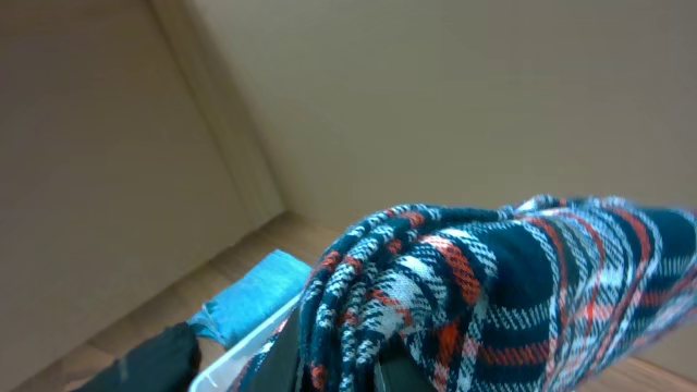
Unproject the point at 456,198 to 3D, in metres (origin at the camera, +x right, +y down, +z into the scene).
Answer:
(0.173, 0.006, 0.549)

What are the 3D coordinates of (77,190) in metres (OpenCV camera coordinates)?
(-0.573, -0.010, 0.750)

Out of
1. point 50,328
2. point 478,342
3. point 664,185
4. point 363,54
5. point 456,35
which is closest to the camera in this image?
point 478,342

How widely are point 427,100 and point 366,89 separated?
117 millimetres

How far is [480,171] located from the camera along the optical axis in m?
0.486

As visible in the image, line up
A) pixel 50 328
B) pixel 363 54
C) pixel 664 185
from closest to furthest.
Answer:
1. pixel 664 185
2. pixel 363 54
3. pixel 50 328

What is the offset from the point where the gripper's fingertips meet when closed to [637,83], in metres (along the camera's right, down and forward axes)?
(0.258, -0.133, 0.214)

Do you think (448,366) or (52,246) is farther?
(52,246)

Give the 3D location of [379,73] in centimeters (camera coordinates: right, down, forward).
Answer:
(5.1, -18.0, 52.6)

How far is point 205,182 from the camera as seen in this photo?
92.5cm

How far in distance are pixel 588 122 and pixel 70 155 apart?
0.901 meters

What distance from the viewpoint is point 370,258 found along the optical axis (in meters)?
0.080

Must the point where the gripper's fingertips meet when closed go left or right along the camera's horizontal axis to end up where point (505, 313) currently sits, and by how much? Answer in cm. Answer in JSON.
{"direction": "right", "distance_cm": 4.2}

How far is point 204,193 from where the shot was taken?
3.047 ft

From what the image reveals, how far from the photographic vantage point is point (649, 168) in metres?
0.336

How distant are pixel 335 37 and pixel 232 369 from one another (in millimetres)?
507

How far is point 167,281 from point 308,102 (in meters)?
0.607

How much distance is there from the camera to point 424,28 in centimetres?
43.1

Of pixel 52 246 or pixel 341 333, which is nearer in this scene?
pixel 341 333

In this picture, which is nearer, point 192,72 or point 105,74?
point 105,74

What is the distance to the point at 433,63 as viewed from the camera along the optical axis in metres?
0.449

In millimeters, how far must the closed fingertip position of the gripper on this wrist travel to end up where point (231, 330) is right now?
629

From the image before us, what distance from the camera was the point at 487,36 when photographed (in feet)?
1.248

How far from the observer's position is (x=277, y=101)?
780 millimetres

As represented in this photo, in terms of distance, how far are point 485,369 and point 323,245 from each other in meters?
0.795

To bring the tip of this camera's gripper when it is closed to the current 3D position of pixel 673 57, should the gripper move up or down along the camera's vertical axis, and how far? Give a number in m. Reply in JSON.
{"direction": "up", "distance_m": 0.146}

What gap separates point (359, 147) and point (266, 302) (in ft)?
1.153
